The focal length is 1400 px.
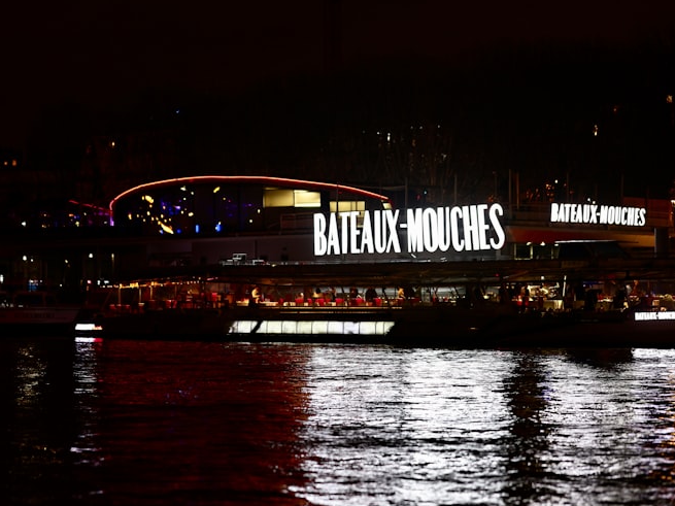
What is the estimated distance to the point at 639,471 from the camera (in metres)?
29.6

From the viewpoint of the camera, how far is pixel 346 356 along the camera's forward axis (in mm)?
67178

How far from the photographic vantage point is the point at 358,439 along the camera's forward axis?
34.8 metres

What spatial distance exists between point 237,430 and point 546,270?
38867mm

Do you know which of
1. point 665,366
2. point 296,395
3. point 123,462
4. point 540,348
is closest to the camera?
point 123,462

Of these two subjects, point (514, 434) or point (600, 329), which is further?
point (600, 329)

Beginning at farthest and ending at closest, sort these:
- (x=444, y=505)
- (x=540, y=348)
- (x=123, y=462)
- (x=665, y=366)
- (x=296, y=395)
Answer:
(x=540, y=348), (x=665, y=366), (x=296, y=395), (x=123, y=462), (x=444, y=505)

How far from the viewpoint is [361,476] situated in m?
28.8

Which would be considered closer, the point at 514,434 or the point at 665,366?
the point at 514,434

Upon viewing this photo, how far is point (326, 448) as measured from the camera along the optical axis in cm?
3318

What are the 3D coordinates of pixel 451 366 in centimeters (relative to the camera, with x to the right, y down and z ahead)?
(475, 471, 5835)

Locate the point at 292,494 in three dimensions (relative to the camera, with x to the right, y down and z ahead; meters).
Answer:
(-0.87, 4.61, 26.78)

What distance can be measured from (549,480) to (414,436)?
23.7 feet

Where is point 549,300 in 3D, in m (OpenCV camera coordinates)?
(11.53, 2.58, 76.48)

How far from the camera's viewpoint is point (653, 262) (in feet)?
232

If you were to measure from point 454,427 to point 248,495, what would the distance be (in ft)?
37.3

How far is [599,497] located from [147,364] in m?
37.9

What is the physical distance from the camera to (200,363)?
6234cm

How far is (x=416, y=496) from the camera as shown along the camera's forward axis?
1041 inches

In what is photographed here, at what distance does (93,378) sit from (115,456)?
22288mm

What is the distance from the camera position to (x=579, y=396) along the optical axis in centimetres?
4455

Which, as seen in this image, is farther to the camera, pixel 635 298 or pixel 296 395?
pixel 635 298

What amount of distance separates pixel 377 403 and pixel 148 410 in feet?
22.9
